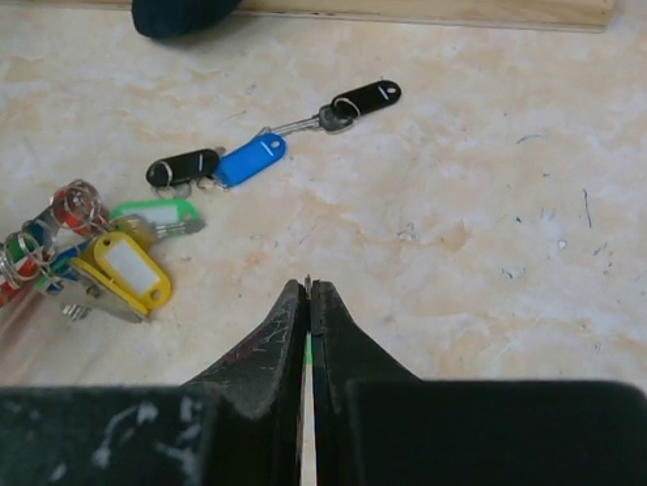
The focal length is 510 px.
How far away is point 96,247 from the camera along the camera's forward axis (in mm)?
273

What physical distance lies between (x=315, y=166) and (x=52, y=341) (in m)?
0.18

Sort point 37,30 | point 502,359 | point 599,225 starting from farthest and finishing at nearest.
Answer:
point 37,30
point 599,225
point 502,359

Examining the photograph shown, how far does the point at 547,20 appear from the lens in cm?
34.1

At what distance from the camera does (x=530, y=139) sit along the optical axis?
1.016 feet

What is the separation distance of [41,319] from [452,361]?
22.9cm

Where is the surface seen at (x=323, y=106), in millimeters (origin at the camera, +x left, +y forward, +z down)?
(0, 336, -90)

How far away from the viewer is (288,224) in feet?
0.99

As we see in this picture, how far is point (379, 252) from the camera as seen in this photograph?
0.942 feet

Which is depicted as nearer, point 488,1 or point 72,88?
point 488,1

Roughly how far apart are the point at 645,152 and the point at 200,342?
27.7 centimetres

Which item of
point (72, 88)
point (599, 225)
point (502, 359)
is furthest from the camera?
point (72, 88)

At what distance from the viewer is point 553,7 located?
13.04 inches

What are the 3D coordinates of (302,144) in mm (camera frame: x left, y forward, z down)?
(13, 327, -63)

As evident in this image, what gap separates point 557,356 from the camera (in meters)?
0.25

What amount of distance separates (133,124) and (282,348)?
30.3 centimetres

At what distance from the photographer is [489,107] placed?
324 mm

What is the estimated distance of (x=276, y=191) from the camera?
1.028 feet

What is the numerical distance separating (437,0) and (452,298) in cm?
21.0

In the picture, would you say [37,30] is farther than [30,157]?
Yes

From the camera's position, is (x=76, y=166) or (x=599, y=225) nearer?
(x=599, y=225)

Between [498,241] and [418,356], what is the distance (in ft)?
0.26

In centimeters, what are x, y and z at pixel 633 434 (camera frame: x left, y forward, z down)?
(-2.0, 3.3, 1.2)
